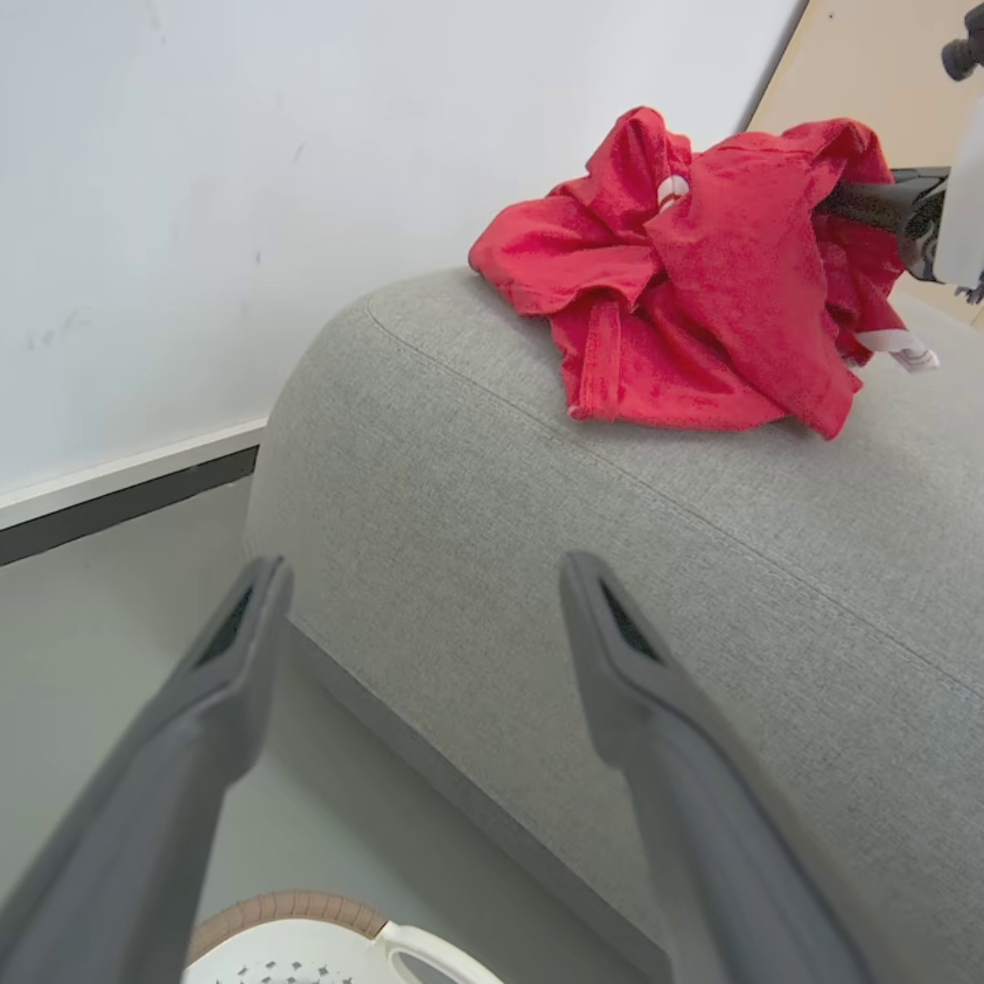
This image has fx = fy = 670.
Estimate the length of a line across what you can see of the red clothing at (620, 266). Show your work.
Physical span ≈ 23.3 cm
Endpoints: (469, 258), (893, 281)
Span in the image = √((893 − 469)² + (281 − 258)²) = 425 px
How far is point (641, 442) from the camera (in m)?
0.339
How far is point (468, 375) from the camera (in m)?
0.369
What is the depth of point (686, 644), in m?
0.310
